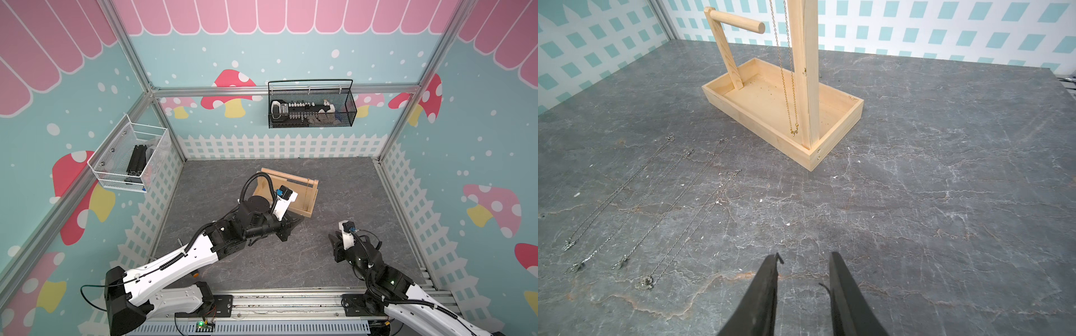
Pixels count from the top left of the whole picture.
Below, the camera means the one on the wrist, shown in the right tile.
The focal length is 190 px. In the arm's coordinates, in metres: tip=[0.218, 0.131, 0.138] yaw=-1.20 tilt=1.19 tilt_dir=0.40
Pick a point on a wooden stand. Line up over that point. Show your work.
Wooden stand: at (759, 127)
Going straight down, the gripper lands at: (813, 307)
Gap right in the picture ≈ -0.087 m
Gap up in the picture ≈ 0.240 m
Picture right, in the arm's axes = (cos(yaw), sin(yaw)) = (cos(-1.20), sin(-1.20)) = (0.362, -0.932)
Picture up, in the arm's axes = (-sin(yaw), cos(yaw)) = (0.932, 0.362)
Move = gap right · picture right + gap up · picture up = -0.087 · (0.362, -0.932) + 0.240 · (0.932, 0.362) = (0.192, 0.168) m
Goal = tip + move = (0.218, 0.131) + (0.192, 0.168) = (0.410, 0.299) m
Length of the move = √(0.192² + 0.168²) = 0.255 m
Lined up to begin with (within 0.02 m)? 0.255 ≥ 0.02, so no
